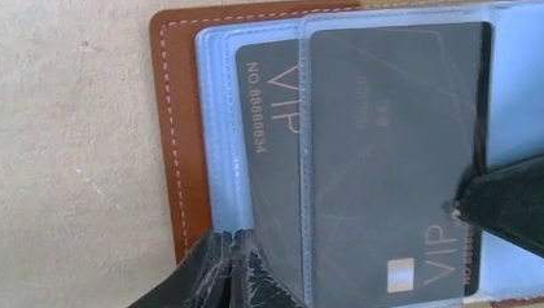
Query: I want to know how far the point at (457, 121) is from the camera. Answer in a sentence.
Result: The distance from the camera to the point at (457, 121) is 6.7 inches.
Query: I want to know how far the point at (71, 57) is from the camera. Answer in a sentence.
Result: The distance from the camera to the point at (71, 57) is 5.7 inches.
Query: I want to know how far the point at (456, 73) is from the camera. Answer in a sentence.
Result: The distance from the camera to the point at (456, 73) is 6.5 inches.
